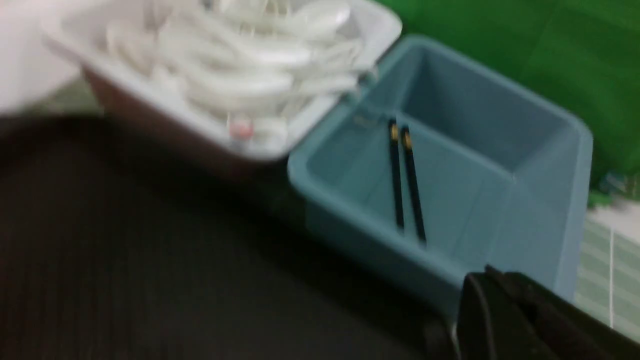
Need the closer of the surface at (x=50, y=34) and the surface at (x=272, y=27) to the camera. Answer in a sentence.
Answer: Between the surface at (x=50, y=34) and the surface at (x=272, y=27), the lens is nearest to the surface at (x=50, y=34).
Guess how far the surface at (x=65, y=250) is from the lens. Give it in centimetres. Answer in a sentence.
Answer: Measured from the camera, the surface at (x=65, y=250) is 33.9 cm away.
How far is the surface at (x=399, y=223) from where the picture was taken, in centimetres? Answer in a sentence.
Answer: The camera sees the surface at (x=399, y=223) at a depth of 46.8 cm.
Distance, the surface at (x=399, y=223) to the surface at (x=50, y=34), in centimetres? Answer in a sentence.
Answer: The distance from the surface at (x=399, y=223) to the surface at (x=50, y=34) is 35.3 cm.
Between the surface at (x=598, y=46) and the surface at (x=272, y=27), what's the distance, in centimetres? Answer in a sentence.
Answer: The distance separating the surface at (x=598, y=46) and the surface at (x=272, y=27) is roughly 33.1 cm.
